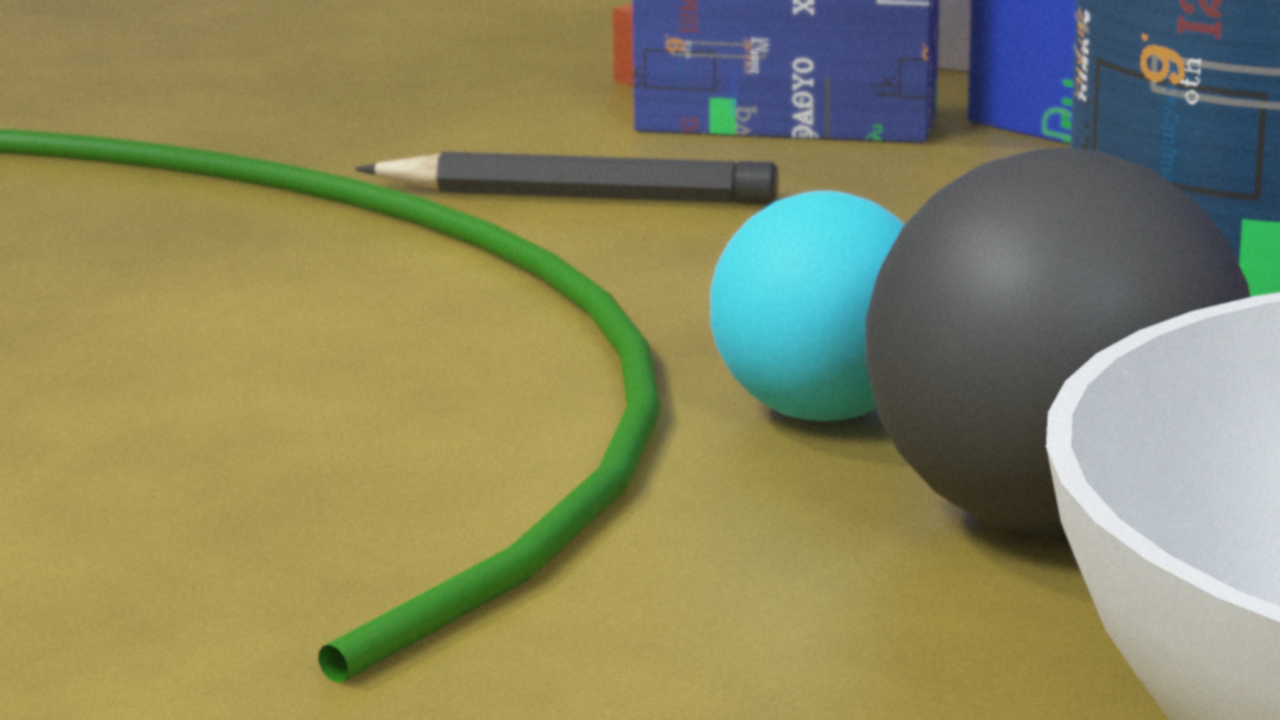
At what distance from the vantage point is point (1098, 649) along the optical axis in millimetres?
399

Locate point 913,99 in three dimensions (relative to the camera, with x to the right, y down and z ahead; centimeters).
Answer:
(6.4, -6.1, 64.3)

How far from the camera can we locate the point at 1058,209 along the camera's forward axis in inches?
16.08

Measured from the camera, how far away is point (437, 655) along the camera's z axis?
400 mm

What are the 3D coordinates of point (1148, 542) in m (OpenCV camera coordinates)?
(0.058, 0.021, 0.316)

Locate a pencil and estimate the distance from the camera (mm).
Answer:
(587, 177), 604 mm

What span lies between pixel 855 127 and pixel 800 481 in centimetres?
20.5

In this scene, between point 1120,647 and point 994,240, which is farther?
point 994,240

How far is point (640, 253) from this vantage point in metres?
0.573

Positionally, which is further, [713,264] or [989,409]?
[713,264]

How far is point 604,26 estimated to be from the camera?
76.0 centimetres

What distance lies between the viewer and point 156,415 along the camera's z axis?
1.609 ft

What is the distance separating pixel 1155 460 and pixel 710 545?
0.084 metres

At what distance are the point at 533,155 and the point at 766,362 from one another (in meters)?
0.158

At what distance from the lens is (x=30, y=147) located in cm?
64.4

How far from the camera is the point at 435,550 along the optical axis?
434 mm

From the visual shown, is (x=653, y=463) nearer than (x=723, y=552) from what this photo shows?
No

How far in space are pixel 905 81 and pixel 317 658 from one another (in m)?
0.286
